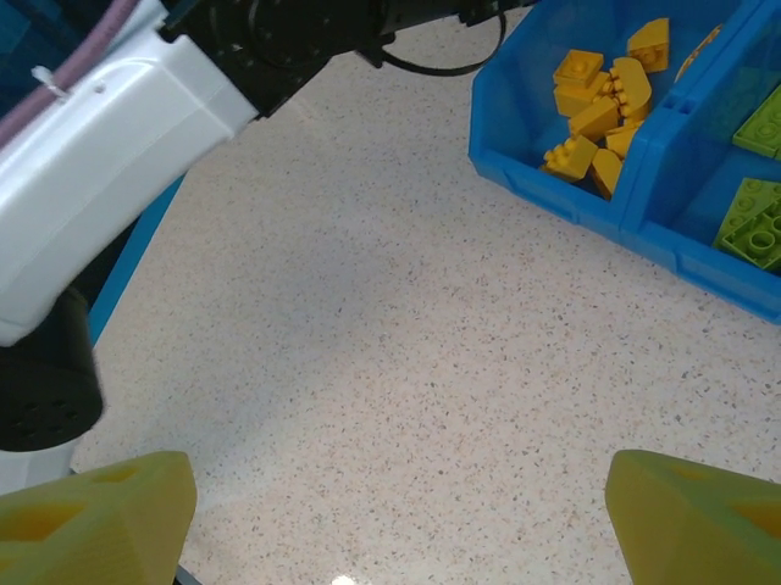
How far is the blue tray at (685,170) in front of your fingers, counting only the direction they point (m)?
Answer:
0.269 m or so.
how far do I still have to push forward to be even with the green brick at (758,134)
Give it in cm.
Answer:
About 31.1 cm along the axis.
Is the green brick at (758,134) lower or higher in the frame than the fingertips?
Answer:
In the frame, the green brick at (758,134) appears higher than the fingertips.
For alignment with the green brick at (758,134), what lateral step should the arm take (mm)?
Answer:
276 mm right or so.
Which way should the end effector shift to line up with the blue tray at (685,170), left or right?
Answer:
Easy: right.
